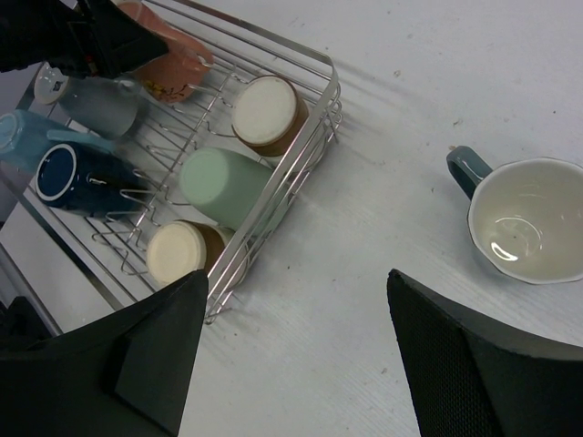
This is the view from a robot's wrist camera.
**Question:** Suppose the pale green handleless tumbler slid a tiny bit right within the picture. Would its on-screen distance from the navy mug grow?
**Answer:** yes

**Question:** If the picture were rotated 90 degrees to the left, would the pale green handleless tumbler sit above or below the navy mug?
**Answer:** above

